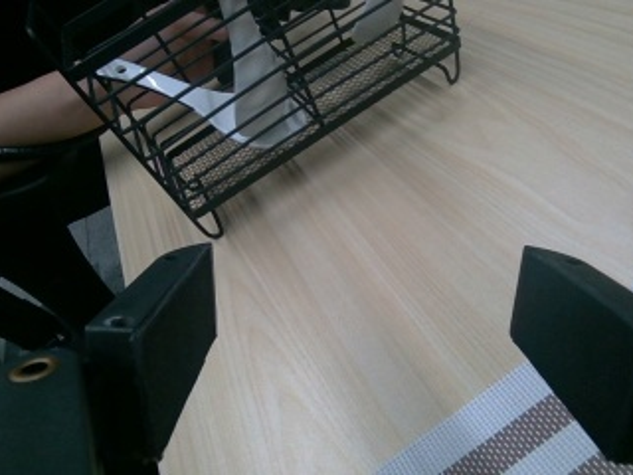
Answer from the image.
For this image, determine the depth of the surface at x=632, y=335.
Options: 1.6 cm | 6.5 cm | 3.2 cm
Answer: 6.5 cm
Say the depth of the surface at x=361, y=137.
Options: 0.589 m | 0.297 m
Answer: 0.297 m
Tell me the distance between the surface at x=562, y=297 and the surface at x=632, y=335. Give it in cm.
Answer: 1.8 cm.
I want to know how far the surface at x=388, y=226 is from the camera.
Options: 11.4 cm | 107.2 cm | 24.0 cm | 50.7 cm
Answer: 24.0 cm
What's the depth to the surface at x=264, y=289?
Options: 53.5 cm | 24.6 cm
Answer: 24.6 cm
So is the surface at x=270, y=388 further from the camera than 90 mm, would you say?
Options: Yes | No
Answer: Yes
